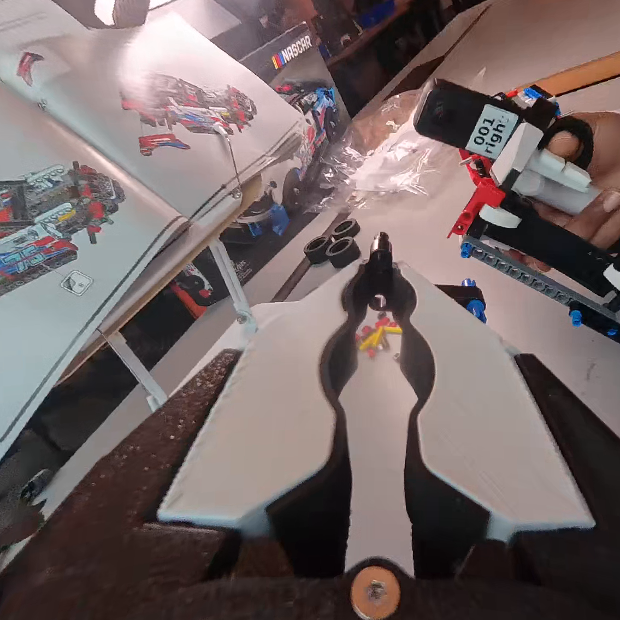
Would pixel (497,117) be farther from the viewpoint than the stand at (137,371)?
no

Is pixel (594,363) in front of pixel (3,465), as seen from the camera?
yes

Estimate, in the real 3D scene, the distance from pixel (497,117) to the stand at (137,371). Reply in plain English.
My estimate is 0.397 meters.

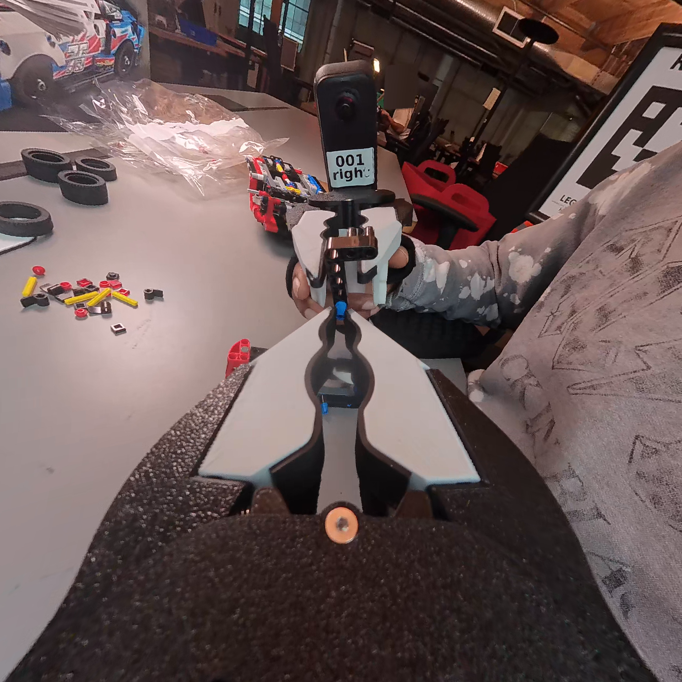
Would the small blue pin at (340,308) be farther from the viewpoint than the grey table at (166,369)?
no

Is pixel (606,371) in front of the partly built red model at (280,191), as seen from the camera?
yes

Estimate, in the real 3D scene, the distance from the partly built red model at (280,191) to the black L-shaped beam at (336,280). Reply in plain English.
My estimate is 0.317 meters.

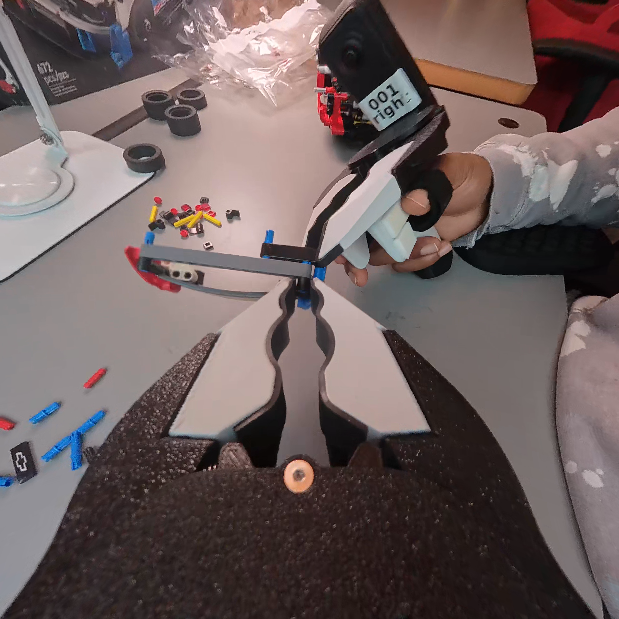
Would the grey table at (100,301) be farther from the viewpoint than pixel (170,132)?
no

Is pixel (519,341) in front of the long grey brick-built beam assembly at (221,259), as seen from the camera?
no

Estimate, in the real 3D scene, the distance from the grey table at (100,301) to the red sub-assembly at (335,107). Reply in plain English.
My estimate is 0.348 meters.

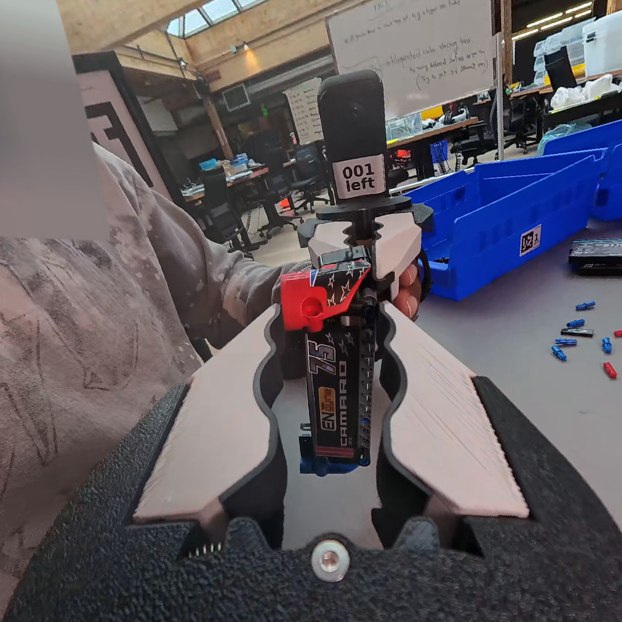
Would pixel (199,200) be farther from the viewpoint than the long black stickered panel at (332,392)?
yes

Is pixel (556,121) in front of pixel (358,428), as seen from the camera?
no

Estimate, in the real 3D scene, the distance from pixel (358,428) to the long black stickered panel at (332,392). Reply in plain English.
My estimate is 0.022 meters.

